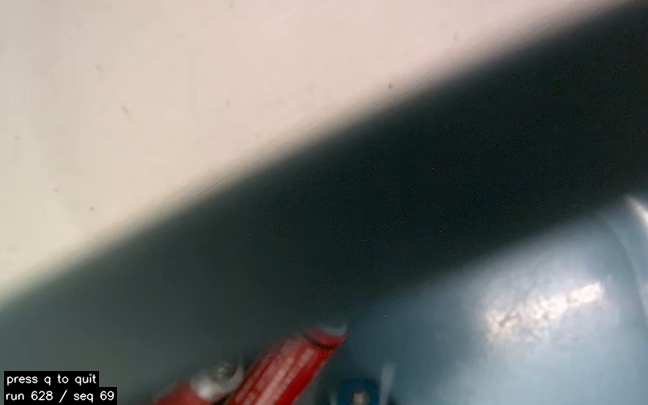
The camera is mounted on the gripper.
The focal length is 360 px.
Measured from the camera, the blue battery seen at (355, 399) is 3.1 inches away.
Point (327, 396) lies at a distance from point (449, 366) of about 1.2 inches.
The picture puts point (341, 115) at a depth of 2.7 inches.
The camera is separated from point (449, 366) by 3.1 inches.
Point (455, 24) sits 2.5 inches from the camera.
